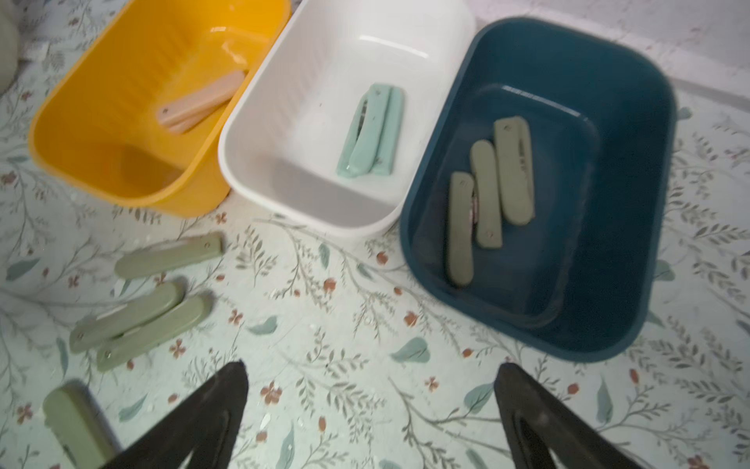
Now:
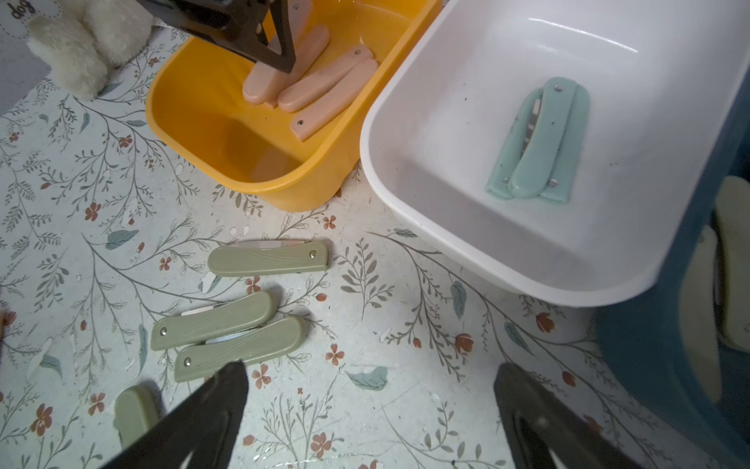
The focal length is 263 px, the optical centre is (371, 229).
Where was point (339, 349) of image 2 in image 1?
[238, 313]
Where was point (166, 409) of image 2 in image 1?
[96, 397]
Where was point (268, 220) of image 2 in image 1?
[167, 226]
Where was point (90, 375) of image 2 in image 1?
[12, 392]
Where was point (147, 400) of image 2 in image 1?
[75, 395]
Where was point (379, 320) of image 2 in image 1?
[267, 284]
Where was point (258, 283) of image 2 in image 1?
[165, 278]
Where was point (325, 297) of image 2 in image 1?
[223, 277]
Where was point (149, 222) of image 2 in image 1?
[50, 248]
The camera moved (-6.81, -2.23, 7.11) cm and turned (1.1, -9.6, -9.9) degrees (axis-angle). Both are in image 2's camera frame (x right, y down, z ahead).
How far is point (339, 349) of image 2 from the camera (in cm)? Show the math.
In image 1: (238, 313)
Lens distortion: small, but non-square pixels can throw off triangulation
Depth by eye ≈ 18.6 cm
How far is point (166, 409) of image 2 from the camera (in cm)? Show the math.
In image 1: (96, 397)
Lens distortion: small, but non-square pixels can throw off triangulation
Depth by eye ≈ 19.1 cm
